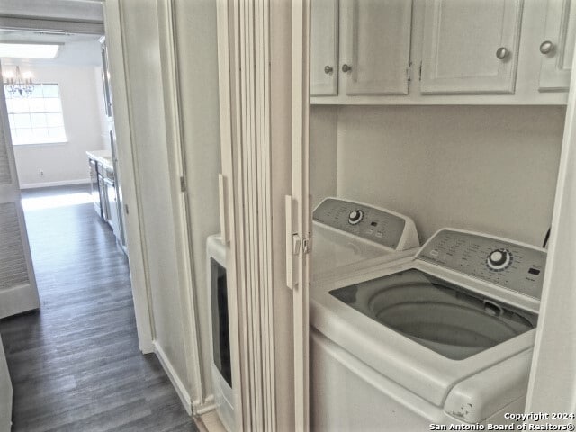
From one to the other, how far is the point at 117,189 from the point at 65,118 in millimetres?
5277

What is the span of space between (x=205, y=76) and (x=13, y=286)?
2.42m

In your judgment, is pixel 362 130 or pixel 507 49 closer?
pixel 507 49

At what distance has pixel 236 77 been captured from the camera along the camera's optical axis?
1197mm

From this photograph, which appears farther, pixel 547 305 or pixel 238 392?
pixel 238 392

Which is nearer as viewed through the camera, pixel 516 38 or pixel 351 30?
pixel 516 38

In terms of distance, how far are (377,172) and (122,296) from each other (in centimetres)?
240

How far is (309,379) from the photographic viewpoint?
1310mm

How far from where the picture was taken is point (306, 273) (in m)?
1.14

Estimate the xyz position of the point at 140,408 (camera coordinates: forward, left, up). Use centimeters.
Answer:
(222, 74, -96)

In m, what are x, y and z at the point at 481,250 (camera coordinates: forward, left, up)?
(1.51, -0.66, -0.12)

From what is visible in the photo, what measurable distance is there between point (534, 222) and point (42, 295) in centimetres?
354

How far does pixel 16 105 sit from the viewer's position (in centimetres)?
787

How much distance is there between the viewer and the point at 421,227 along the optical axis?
6.20ft

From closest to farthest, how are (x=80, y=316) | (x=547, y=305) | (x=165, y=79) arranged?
(x=547, y=305), (x=165, y=79), (x=80, y=316)

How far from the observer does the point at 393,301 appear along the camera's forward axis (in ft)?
4.72

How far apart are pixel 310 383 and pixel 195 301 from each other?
81 centimetres

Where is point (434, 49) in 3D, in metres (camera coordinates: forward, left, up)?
(1.36, -0.45, 0.51)

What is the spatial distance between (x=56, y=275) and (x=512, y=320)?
12.6 feet

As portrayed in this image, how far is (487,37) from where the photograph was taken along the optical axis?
3.94 feet

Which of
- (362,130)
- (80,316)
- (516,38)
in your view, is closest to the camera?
(516,38)

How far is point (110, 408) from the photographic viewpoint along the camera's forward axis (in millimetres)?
2217

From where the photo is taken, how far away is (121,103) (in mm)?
2340
